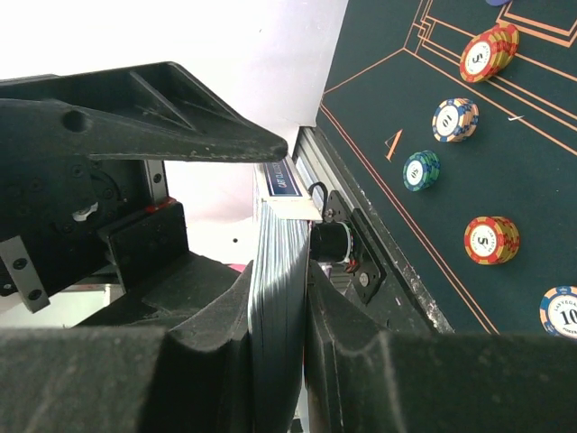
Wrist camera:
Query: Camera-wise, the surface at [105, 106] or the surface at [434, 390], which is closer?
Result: The surface at [434, 390]
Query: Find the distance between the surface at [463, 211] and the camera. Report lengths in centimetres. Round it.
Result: Approx. 34 centimetres
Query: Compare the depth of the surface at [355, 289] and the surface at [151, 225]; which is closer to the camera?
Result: The surface at [151, 225]
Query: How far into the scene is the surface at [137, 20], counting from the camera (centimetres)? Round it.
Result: Approx. 55 centimetres
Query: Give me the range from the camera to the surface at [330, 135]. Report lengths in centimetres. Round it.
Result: Approx. 63 centimetres
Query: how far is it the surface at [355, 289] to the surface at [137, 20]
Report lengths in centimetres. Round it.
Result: Approx. 54 centimetres
